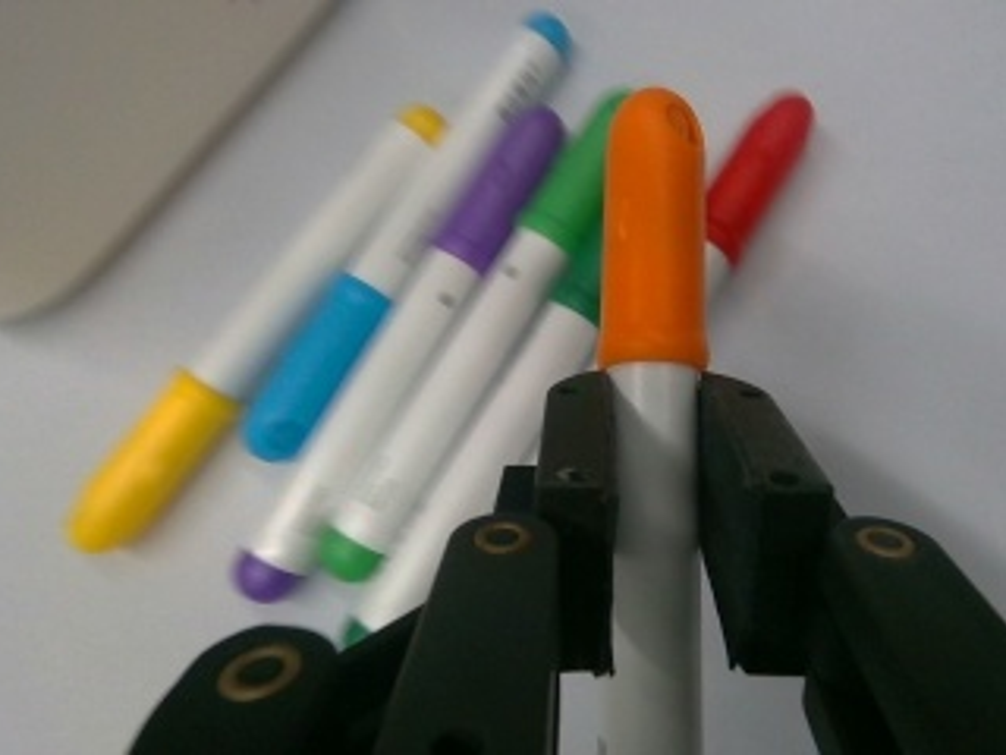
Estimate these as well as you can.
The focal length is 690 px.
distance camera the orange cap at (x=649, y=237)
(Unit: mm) From where the picture was taken, the orange cap at (x=649, y=237) is about 105 mm away.
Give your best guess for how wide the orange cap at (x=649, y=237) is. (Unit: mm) Measured across, the orange cap at (x=649, y=237) comes to 16 mm.
